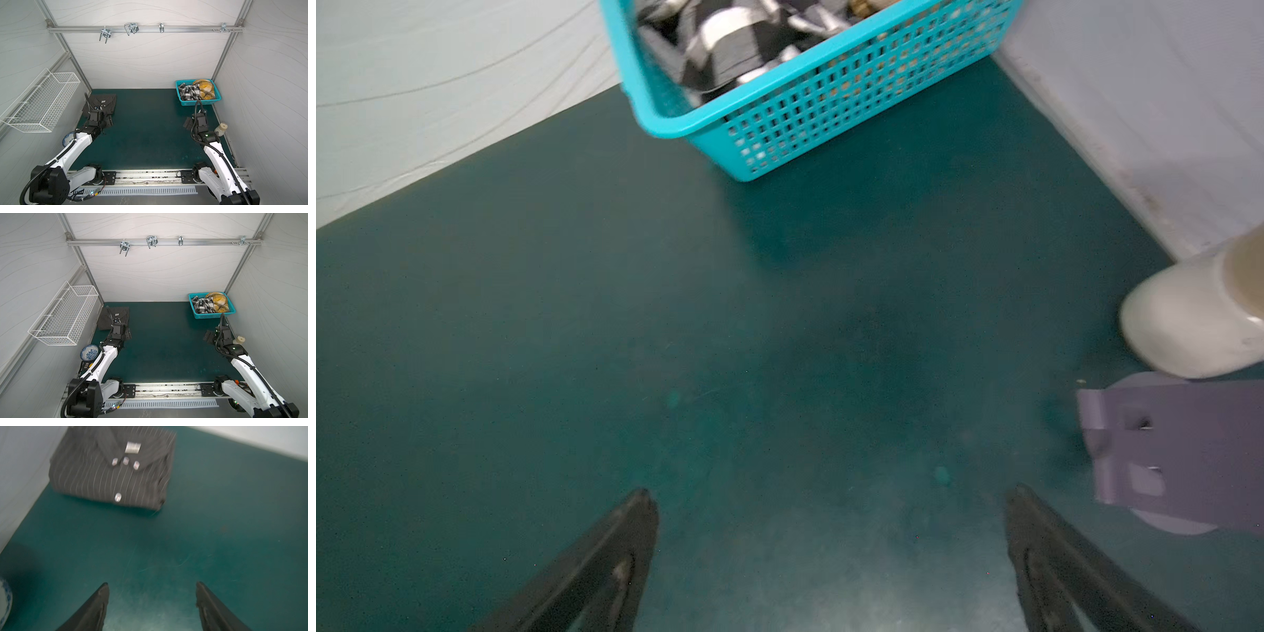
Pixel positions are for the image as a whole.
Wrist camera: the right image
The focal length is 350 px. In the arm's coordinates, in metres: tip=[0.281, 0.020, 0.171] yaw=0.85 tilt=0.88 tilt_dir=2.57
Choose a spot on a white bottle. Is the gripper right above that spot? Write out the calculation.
White bottle: pixel (1209, 306)
Going straight down, the gripper lands at: (861, 483)
Offset right in the picture: about 0.192 m
Offset up in the picture: about 0.081 m
Picture right, in the arm's axes = (cos(yaw), sin(yaw)) = (cos(0.85), sin(0.85)) = (0.660, 0.751)
Picture up, in the arm's axes = (-sin(yaw), cos(yaw)) = (-0.751, 0.660)
Move = offset right * picture right + offset up * picture up = 0.192 * (0.660, 0.751) + 0.081 * (-0.751, 0.660) = (0.066, 0.198) m
New position = tip + move = (0.281, 0.020) + (0.066, 0.198) = (0.347, 0.218) m
Distance to move = sqrt(0.066^2 + 0.198^2) = 0.209 m
Lined up (within 0.02 m)? 0.209 >= 0.02, so no
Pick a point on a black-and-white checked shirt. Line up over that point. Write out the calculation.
Black-and-white checked shirt: pixel (734, 33)
Going straight down, the gripper lands at: (861, 483)
Offset right in the picture: about -0.076 m
Offset up in the picture: about 0.299 m
Picture right, in the arm's axes = (cos(yaw), sin(yaw)) = (cos(0.85), sin(0.85)) = (0.660, 0.751)
Picture up, in the arm's axes = (-sin(yaw), cos(yaw)) = (-0.751, 0.660)
Move = offset right * picture right + offset up * picture up = -0.076 * (0.660, 0.751) + 0.299 * (-0.751, 0.660) = (-0.275, 0.140) m
New position = tip + move = (0.281, 0.020) + (-0.275, 0.140) = (0.006, 0.160) m
Distance to move = sqrt((-0.275)^2 + 0.140^2) = 0.309 m
Lined up to begin with (within 0.02 m)? 0.309 >= 0.02, so no
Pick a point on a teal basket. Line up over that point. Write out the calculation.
Teal basket: pixel (800, 110)
Going straight down, the gripper lands at: (861, 483)
Offset right in the picture: about -0.034 m
Offset up in the picture: about 0.269 m
Picture right, in the arm's axes = (cos(yaw), sin(yaw)) = (cos(0.85), sin(0.85)) = (0.660, 0.751)
Picture up, in the arm's axes = (-sin(yaw), cos(yaw)) = (-0.751, 0.660)
Move = offset right * picture right + offset up * picture up = -0.034 * (0.660, 0.751) + 0.269 * (-0.751, 0.660) = (-0.224, 0.152) m
New position = tip + move = (0.281, 0.020) + (-0.224, 0.152) = (0.057, 0.172) m
Distance to move = sqrt((-0.224)^2 + 0.152^2) = 0.271 m
Lined up to begin with (within 0.02 m)? 0.271 >= 0.02, so no
